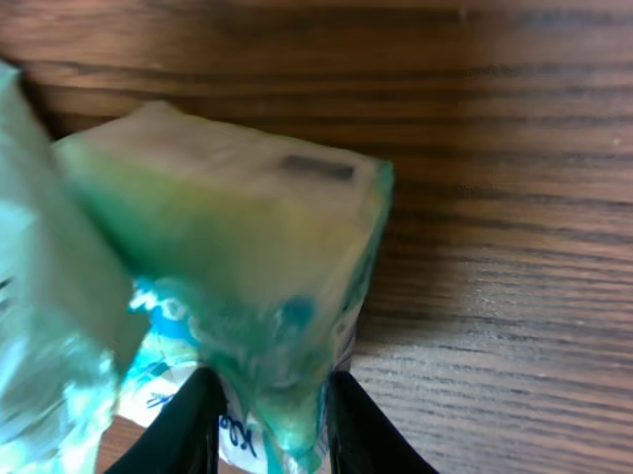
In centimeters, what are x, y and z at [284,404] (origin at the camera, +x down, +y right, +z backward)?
(3.1, -0.6, -7.8)

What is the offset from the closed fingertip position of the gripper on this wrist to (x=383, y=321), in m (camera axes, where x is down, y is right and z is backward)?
(-0.015, 0.022, -0.005)

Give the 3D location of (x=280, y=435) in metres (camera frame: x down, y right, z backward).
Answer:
(0.038, -0.007, -0.082)

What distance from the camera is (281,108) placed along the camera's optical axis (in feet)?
0.275

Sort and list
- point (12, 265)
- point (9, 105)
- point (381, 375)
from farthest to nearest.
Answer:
point (381, 375)
point (9, 105)
point (12, 265)

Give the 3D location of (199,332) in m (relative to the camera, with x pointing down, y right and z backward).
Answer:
(0.017, -0.021, -0.074)

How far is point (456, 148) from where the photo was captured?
81 mm

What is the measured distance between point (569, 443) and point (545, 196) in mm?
62

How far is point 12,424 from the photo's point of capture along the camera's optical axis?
0.065m

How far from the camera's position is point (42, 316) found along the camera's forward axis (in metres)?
0.059

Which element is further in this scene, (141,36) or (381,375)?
(381,375)

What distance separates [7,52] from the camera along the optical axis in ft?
0.294

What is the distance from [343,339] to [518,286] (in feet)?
0.125

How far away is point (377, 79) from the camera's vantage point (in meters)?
0.079

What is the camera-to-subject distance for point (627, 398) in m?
0.095

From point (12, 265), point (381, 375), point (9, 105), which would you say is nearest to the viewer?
point (12, 265)

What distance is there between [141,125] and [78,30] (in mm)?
28

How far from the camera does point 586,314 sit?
8.9cm

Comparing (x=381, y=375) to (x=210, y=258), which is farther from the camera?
(x=381, y=375)

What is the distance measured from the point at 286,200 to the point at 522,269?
0.170ft

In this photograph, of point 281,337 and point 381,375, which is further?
point 381,375

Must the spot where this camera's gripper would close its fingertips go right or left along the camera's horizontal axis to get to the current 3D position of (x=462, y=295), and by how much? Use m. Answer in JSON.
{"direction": "right", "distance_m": 0.038}

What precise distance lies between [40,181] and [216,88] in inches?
1.48

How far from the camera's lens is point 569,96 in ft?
0.243

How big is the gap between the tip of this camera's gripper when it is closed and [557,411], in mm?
62

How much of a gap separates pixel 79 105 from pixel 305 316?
70 mm
